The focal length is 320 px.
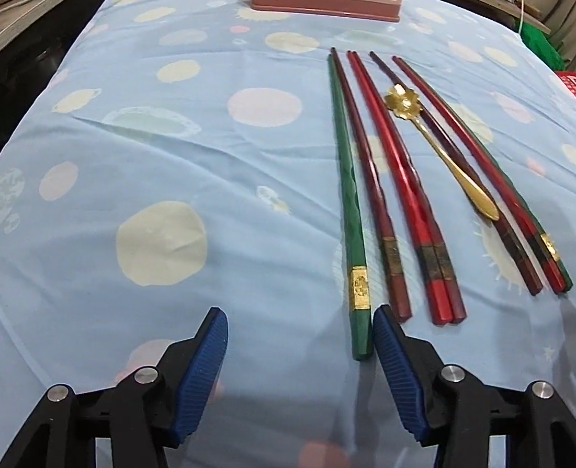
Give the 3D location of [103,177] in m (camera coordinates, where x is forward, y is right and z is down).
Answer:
(0.160, -0.105, -0.032)

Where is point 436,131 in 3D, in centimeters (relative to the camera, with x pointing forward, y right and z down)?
(20.0, 10.3, -7.1)

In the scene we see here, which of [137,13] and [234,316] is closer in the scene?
[234,316]

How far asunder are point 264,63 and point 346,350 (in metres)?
0.22

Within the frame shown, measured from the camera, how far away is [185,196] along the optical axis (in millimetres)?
156

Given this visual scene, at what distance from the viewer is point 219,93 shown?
8.06 inches

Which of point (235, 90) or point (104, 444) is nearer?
point (104, 444)

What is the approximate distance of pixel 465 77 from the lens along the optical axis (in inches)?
10.13

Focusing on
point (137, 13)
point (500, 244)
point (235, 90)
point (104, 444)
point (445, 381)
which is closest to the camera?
point (445, 381)

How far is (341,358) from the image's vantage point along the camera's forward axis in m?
0.12

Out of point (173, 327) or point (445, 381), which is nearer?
point (445, 381)

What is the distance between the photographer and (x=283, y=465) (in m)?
0.10

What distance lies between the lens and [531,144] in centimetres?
21.2

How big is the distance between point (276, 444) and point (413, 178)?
14.9 centimetres

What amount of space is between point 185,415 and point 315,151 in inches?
5.88

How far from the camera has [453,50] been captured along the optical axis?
29.3cm

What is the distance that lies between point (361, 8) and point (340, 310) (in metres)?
0.35

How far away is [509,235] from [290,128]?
14.6 cm

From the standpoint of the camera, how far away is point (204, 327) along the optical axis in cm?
10.3

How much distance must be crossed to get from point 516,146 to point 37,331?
0.34m

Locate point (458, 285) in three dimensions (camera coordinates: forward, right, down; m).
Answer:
(0.139, 0.082, 0.025)

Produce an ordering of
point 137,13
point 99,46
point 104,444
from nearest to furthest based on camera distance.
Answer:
point 104,444
point 99,46
point 137,13

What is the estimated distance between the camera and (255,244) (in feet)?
0.47
